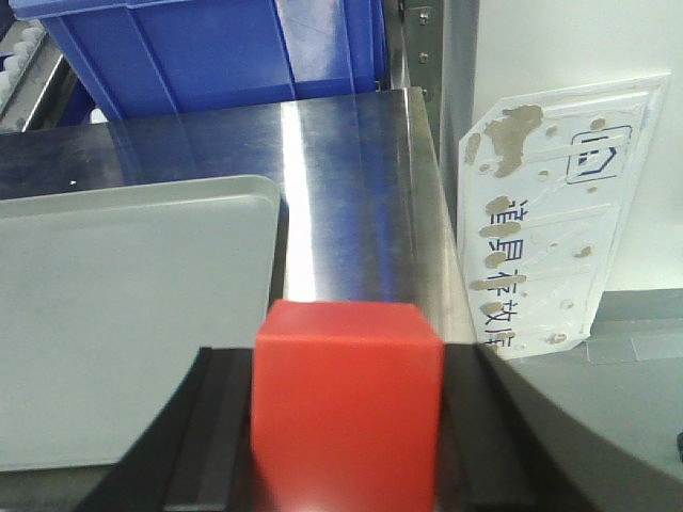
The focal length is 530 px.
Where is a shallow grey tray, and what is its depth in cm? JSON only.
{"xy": [122, 280], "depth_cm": 40.0}
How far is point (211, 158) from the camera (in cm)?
50.6
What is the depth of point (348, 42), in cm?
53.1
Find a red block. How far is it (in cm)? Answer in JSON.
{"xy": [347, 372], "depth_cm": 9.3}
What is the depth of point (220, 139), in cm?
52.8
